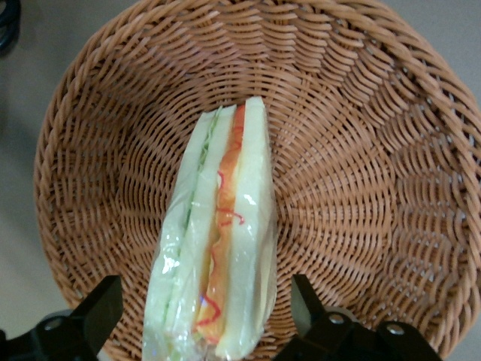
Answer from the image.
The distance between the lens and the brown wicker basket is 0.193 m.
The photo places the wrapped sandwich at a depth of 0.125 m.
